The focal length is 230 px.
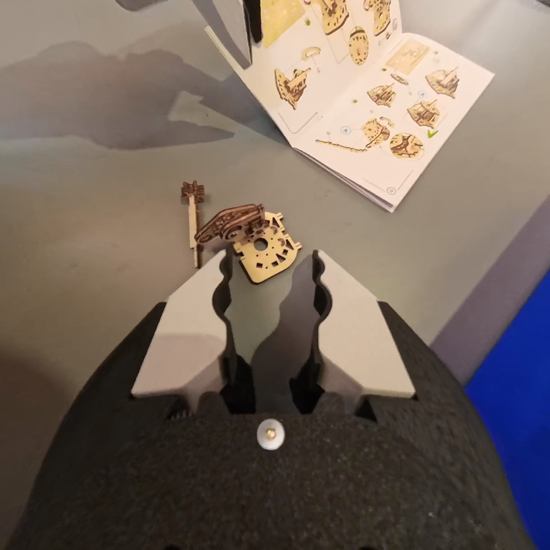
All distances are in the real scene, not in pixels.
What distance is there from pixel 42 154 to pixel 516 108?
0.379 metres

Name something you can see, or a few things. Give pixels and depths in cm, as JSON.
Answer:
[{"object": "pale perforated plate", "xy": [267, 259], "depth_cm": 15.1}, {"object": "open booklet", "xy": [387, 104], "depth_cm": 18.7}]

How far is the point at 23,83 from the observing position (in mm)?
194

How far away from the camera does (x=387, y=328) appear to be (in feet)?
0.262

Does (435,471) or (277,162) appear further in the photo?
(277,162)

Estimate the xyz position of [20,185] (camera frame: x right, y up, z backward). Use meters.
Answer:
(-0.186, 0.066, -0.169)

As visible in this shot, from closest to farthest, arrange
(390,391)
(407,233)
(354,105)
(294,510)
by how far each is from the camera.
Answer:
(294,510) < (390,391) < (407,233) < (354,105)

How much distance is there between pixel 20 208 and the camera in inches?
6.45

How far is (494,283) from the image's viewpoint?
152 mm

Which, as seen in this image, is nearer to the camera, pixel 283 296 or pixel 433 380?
pixel 433 380

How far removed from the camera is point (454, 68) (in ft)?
0.651

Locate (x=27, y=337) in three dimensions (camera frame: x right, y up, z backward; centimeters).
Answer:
(-15.1, -3.8, -14.1)

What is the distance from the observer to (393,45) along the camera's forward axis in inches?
8.06

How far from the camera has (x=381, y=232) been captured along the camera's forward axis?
0.529 ft

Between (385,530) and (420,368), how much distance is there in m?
0.041

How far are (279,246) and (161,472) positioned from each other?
0.126 metres

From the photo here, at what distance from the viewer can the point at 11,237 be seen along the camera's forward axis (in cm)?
15.8

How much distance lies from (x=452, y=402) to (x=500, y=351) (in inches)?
4.30
